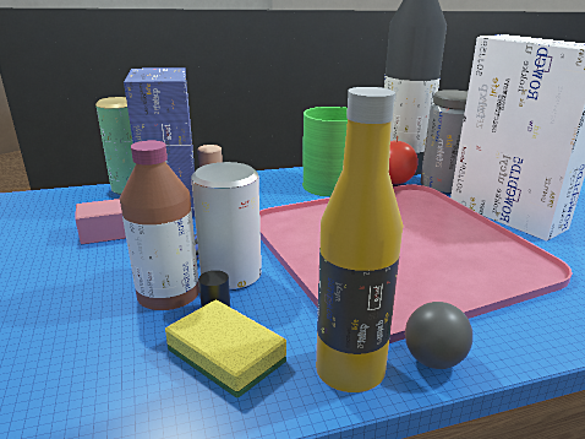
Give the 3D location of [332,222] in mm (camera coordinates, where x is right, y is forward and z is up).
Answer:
(28, 348, -2)

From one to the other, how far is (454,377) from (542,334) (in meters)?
0.12

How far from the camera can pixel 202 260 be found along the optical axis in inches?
20.70

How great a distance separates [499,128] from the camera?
651mm

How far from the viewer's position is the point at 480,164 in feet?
2.26

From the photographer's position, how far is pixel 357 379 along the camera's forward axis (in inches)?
15.39

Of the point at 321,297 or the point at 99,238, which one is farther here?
the point at 99,238

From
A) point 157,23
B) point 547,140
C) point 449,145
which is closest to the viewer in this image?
point 547,140

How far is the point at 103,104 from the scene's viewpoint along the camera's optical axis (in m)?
0.71

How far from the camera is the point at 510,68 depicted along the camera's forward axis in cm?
62.0

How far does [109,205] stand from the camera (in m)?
0.64

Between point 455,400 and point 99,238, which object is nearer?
point 455,400

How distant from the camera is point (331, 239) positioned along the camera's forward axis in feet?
1.15

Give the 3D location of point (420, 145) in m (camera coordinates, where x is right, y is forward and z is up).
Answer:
(0.212, 0.831, 0.122)

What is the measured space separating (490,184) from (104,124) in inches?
21.24

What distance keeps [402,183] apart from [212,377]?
1.628ft

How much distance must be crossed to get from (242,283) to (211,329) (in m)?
0.10
